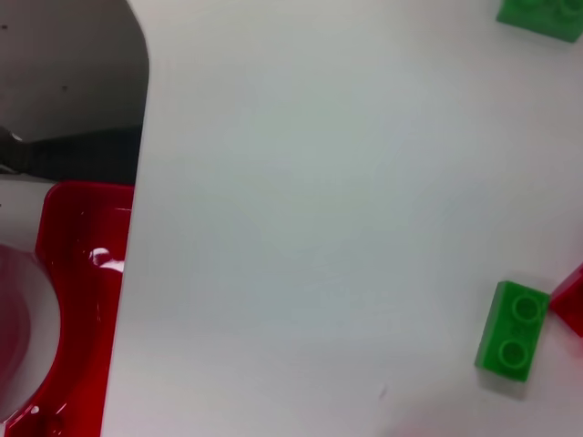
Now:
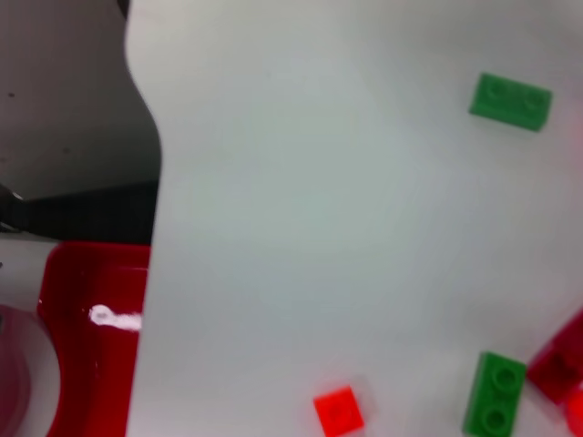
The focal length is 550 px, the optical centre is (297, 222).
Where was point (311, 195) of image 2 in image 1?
[318, 111]
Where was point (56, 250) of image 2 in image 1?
[55, 190]
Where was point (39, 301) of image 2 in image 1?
[37, 242]
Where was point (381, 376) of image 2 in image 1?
[389, 306]
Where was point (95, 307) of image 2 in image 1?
[95, 249]
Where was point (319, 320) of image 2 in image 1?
[323, 246]
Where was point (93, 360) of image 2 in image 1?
[94, 302]
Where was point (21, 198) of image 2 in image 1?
[20, 139]
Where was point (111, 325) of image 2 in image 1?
[112, 268]
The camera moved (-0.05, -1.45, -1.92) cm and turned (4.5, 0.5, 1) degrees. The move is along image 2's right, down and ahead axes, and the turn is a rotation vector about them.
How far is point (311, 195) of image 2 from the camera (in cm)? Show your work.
Match in image 1: (318, 111)
Lens distortion: small
With the camera's turn undone = (318, 111) rotated by (-4.5, -0.5, -1) degrees = (311, 155)
Parallax in y = 155 - 195 = -40 px
Pixels from centre = 155 - 222 = -67 px
Depth = (focal length · move down - pixels from centre · move ahead) / parallax = (550 · (-1.45) - (-67) · (-1.92)) / (-40) = (-797.5 - 128.64) / (-40) = -926.14 / (-40) = 23.2 cm
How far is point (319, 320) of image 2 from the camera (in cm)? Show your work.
Match in image 1: (323, 246)
Lens distortion: small
With the camera's turn undone = (323, 246) rotated by (-4.5, -0.5, -1) degrees = (319, 289)
Parallax in y = 289 - 320 = -31 px
Pixels from centre = 289 - 222 = 67 px
Depth = (focal length · move down - pixels from centre · move ahead) / parallax = (550 · (-1.45) - 67 · (-1.92)) / (-31) = (-797.5 - (-128.64)) / (-31) = -668.86 / (-31) = 21.6 cm
